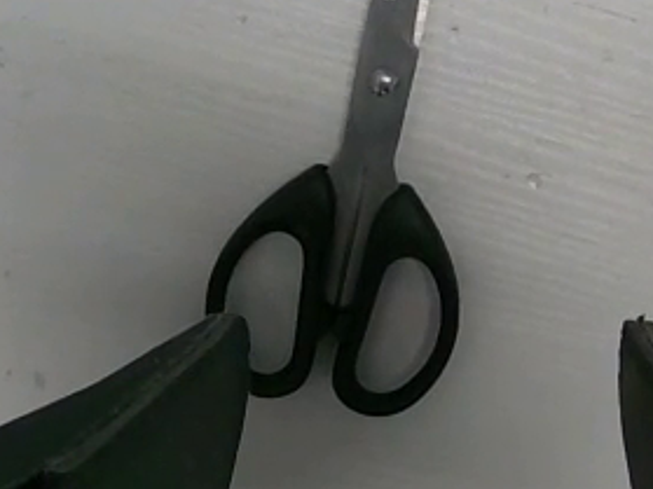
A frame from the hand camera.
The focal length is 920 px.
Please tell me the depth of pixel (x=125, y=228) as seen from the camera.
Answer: Approximately 0.242 meters
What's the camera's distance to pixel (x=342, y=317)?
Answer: Approximately 0.238 meters
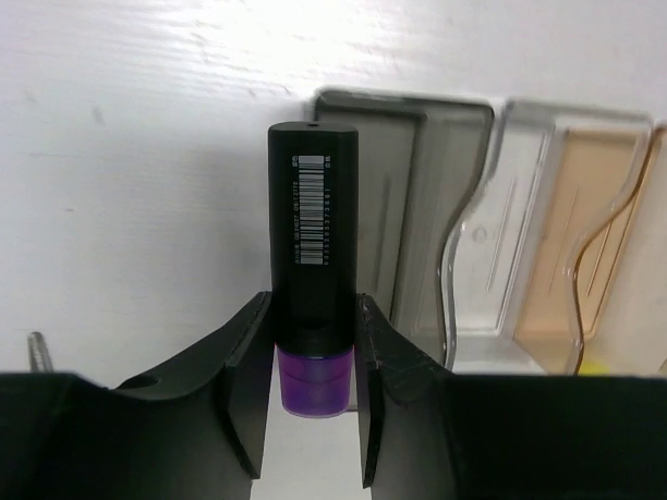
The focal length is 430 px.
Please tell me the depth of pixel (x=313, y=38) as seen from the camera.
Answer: Approximately 0.224 meters
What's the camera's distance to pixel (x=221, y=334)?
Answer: Approximately 0.102 meters
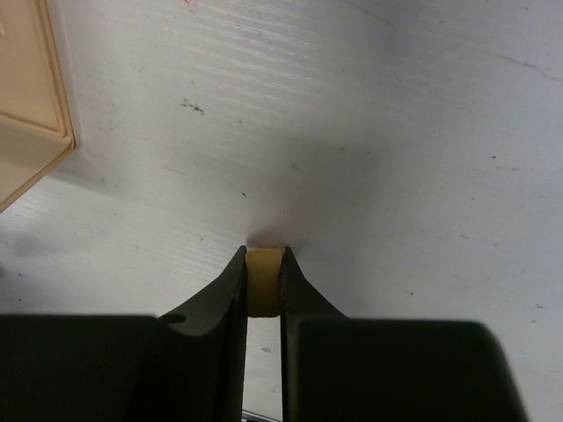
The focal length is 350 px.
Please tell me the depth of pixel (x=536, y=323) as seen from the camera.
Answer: Approximately 0.147 meters
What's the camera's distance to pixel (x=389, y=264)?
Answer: Approximately 0.141 meters
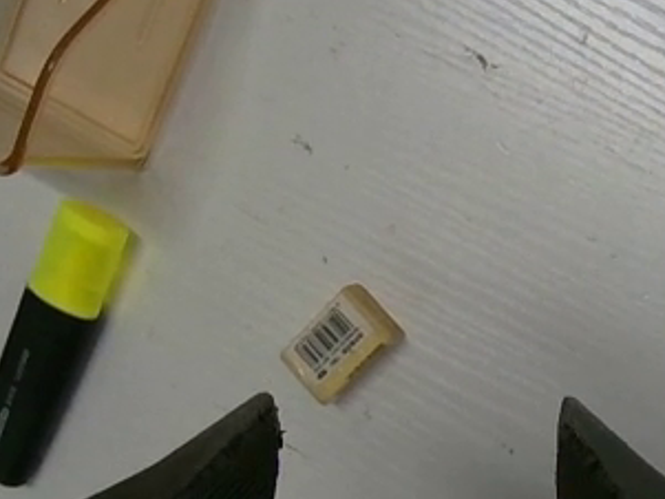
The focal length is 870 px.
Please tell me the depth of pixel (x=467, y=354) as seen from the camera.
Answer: Approximately 0.264 meters
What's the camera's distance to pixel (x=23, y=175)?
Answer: Approximately 0.322 meters
